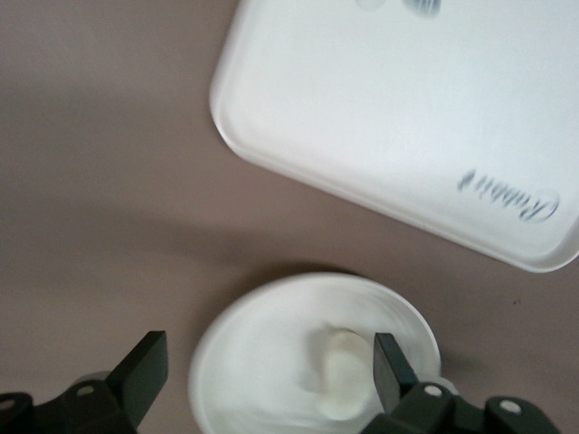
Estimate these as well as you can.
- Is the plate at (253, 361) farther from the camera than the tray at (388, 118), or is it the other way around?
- Given the plate at (253, 361) and the tray at (388, 118), the farther one from the lens is the plate.
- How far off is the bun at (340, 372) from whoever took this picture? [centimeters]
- The bun at (340, 372) appears at a camera distance of 30.3 cm.
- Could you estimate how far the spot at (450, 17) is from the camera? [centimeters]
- The photo places the spot at (450, 17) at a depth of 23.0 cm.
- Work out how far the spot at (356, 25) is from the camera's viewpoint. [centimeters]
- Relative to the camera, the spot at (356, 25) sits at a depth of 22.6 cm.
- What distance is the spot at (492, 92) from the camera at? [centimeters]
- The spot at (492, 92) sits 24.7 cm from the camera.
